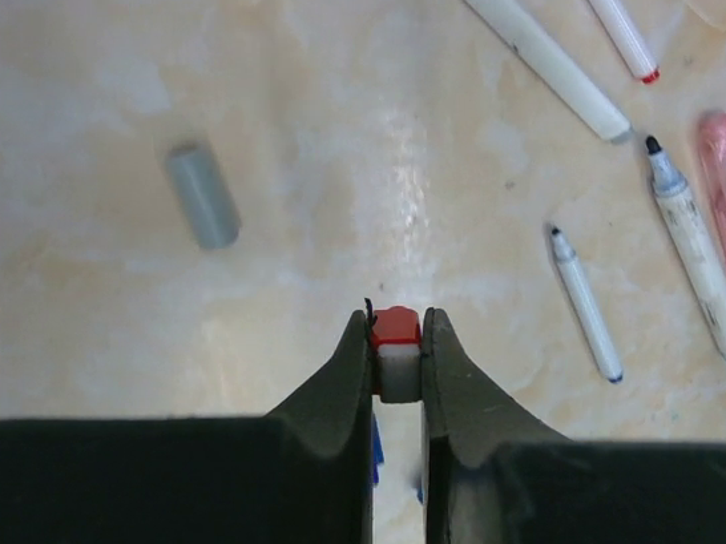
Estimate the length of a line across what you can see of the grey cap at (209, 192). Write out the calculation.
Real size: about 1.5 cm
Endpoints: (180, 204), (226, 186)
Size in the image = sqrt((226 - 180)^2 + (204 - 186)^2) = 49 px
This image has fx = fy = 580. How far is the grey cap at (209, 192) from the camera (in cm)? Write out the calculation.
Distance = focal length * real size / size in the image = 580 * 1.5 / 49 = 17.8 cm
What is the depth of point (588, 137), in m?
0.23
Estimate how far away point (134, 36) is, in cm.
16.3
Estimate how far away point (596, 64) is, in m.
0.23
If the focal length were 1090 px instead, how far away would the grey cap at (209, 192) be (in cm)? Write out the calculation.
Distance = focal length * real size / size in the image = 1090 * 1.5 / 49 = 33.4 cm
